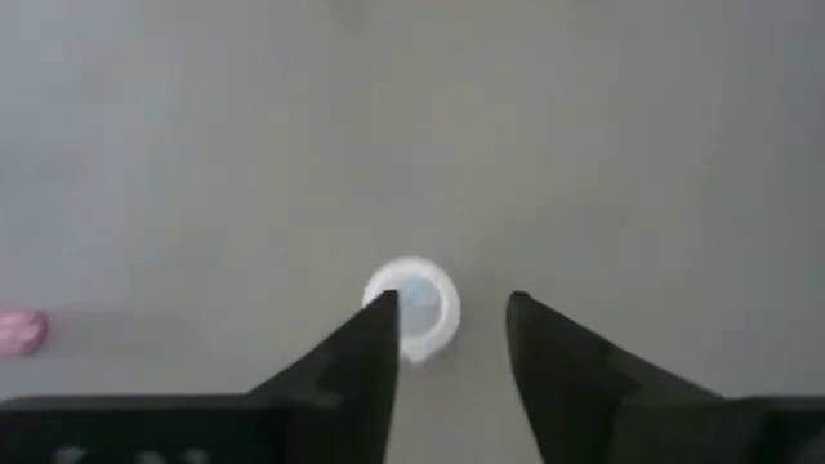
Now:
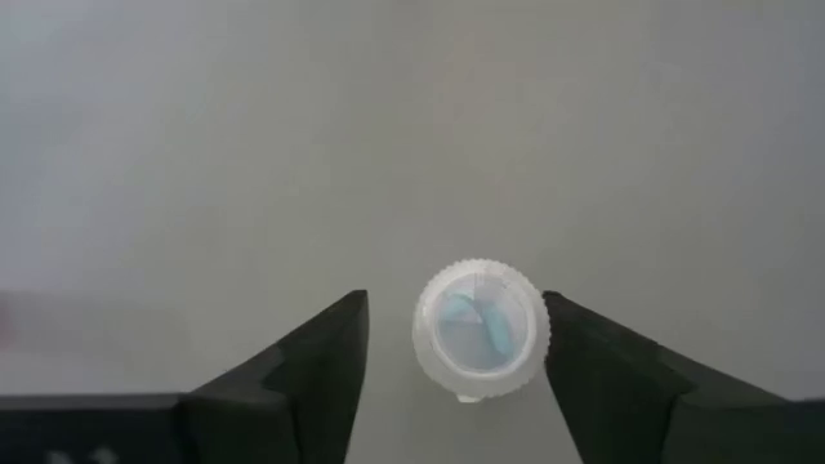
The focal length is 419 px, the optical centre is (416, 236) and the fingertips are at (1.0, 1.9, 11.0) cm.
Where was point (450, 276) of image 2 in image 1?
[387, 271]
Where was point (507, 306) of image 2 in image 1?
[425, 285]
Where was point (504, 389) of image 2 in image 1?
[436, 346]
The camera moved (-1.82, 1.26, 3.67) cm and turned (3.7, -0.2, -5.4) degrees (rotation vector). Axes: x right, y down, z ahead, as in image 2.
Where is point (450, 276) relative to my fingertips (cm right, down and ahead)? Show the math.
Same point in image 1: (387, 271)
Lens distortion: small
Corrected for the turn = (387, 271) rotated by (-3.7, 0.2, 5.4) degrees = (384, 296)
Shift in x = 384 - 450 = -66 px
Pixels from centre = 384 - 416 = -32 px
Depth = (focal length × move right - pixels from centre × move ahead) / shift = (419 × (-1.82) - (-32) × 3.67) / (-66) = (-762.58 - (-117.44)) / (-66) = -645.14 / (-66) = 9.8 cm
Right of the camera = (x - centre x) × depth / focal length = (450 - 416) × 9.8 / 419 = 0.8 cm
Down from the camera = (y - centre y) × depth / focal length = (276 - 236) × 9.8 / 419 = 0.9 cm
From the fingertips = (right, down, depth) - fingertips = (0.8, 0.9, 9.8) - (1.0, 1.9, 11.0) = (-0.2, -1.0, -1.2) cm
If I closed now, would that point be between the fingertips? maybe
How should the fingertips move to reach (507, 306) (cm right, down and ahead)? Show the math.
Same point in image 1: (425, 285)
Lens distortion: small
Corrected for the turn = (425, 285) rotated by (-3.7, 0.2, 5.4) degrees = (421, 313)
Shift in x = 421 - 507 = -86 px
Pixels from centre = 421 - 416 = 5 px
Depth = (focal length × move right - pixels from centre × move ahead) / shift = (419 × (-1.82) - 5 × 3.67) / (-86) = (-762.58 - 18.35) / (-86) = -780.93 / (-86) = 9.1 cm
Right of the camera = (x - centre x) × depth / focal length = (507 - 416) × 9.1 / 419 = 2.0 cm
Down from the camera = (y - centre y) × depth / focal length = (306 - 236) × 9.1 / 419 = 1.5 cm
From the fingertips = (right, down, depth) - fingertips = (2.0, 1.5, 9.1) - (1.0, 1.9, 11.0) = (1.0, -0.4, -1.9) cm
If I closed now, would that point be between the fingertips? yes
